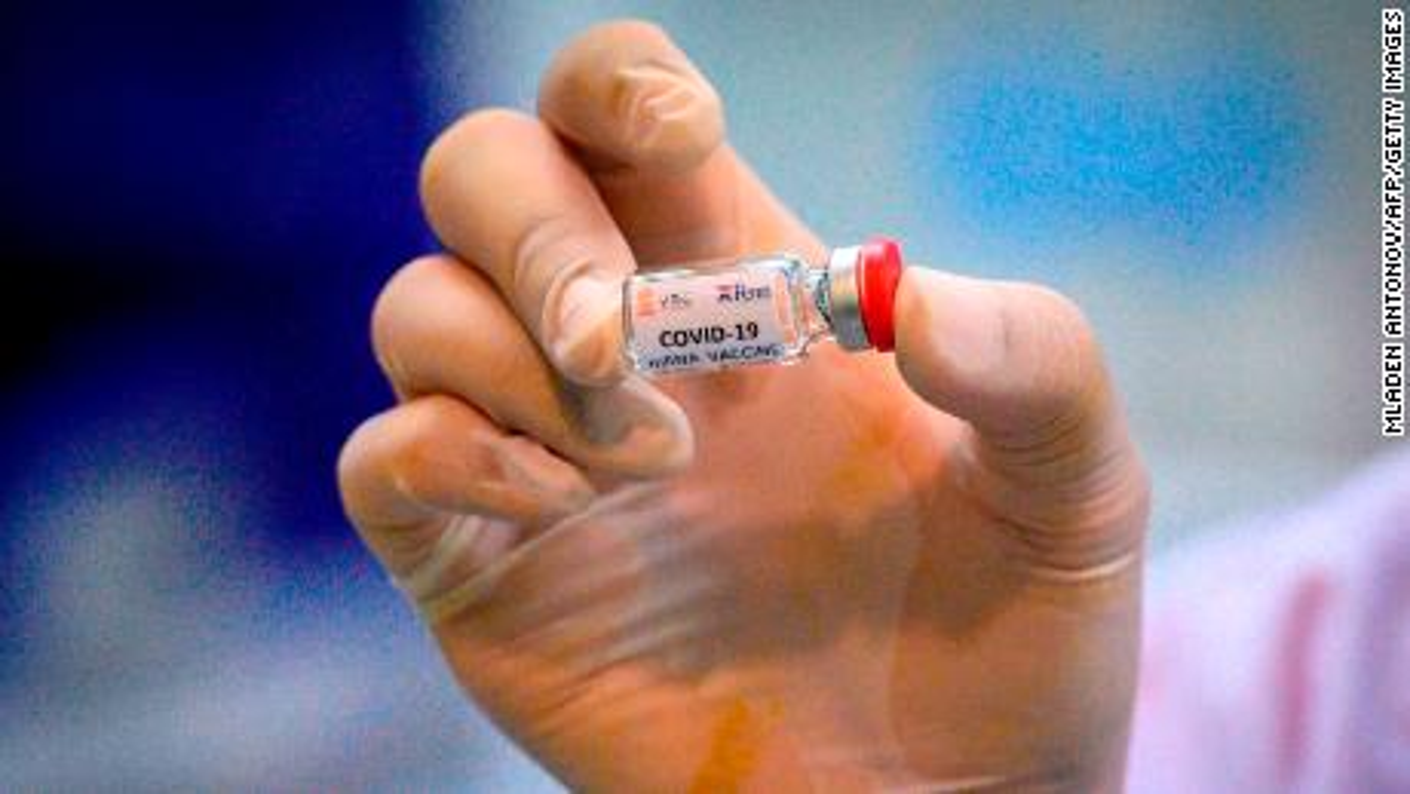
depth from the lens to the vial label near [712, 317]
The vial label near [712, 317] sits about 36 cm away.
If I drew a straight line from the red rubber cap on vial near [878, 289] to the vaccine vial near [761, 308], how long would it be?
~2 cm
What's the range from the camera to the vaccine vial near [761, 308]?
Maybe 35 cm.
